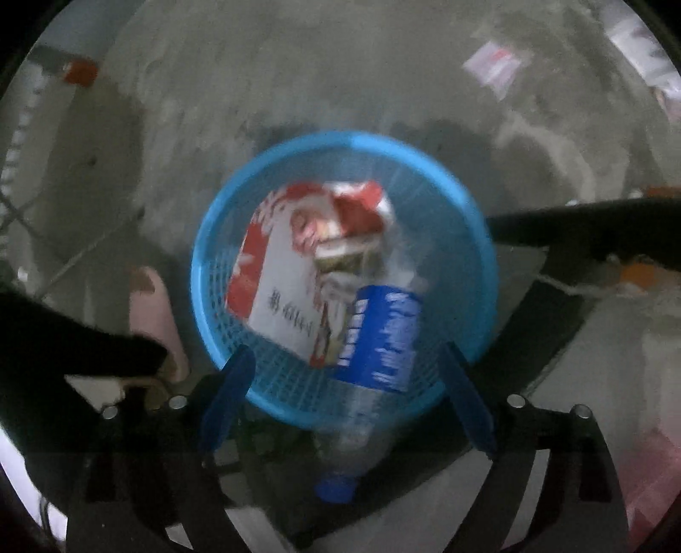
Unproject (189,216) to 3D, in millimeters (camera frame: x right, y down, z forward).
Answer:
(-250, -106, 343)

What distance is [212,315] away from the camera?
0.167 meters

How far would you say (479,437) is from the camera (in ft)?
0.233

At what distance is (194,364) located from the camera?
0.398 meters

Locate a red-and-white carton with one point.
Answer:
(290, 272)

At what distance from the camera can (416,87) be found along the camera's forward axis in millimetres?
280

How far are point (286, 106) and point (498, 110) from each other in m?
0.306

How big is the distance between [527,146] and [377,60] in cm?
25.1

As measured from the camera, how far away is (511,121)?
27.5 cm

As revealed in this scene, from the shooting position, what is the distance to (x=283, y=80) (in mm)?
290

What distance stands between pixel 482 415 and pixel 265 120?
39.7 centimetres

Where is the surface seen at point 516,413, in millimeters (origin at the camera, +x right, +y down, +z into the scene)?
(56, 43, 67)

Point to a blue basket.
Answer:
(212, 272)

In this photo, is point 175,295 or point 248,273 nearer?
point 248,273

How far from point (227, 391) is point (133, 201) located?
485 millimetres

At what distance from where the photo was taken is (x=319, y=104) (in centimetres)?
29.6

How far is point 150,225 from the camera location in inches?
13.88

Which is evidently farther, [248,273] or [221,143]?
[221,143]

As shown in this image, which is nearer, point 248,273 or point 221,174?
point 248,273

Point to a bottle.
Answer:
(374, 353)
